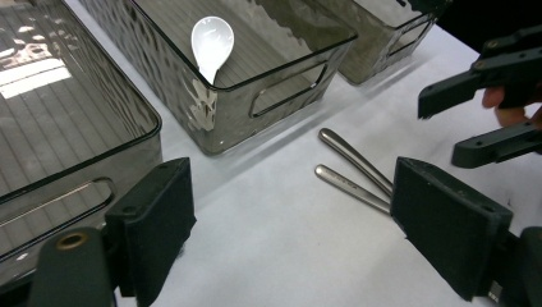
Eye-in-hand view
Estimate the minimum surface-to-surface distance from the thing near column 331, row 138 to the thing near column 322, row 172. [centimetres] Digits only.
0.8
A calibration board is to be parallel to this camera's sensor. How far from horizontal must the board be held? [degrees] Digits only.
36
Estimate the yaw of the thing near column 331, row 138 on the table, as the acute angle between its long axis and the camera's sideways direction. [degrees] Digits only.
42
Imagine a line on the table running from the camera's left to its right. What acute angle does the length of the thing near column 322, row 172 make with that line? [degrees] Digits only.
29
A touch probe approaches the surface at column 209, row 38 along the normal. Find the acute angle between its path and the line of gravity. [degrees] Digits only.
16
